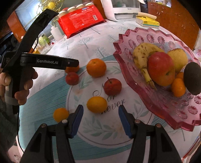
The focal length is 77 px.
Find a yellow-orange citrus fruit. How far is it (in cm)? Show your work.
Position in the image: (96, 104)
Edge pixels: (86, 105), (107, 104)
Apparent size = sqrt((107 - 86)^2 + (105 - 104)^2) = 21 px
Real size: about 3.7 cm
Distance = focal length * real size / apparent size = 77 * 3.7 / 21 = 13.6 cm
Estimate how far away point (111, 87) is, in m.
0.138
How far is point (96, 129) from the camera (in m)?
0.130
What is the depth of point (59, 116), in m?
0.128
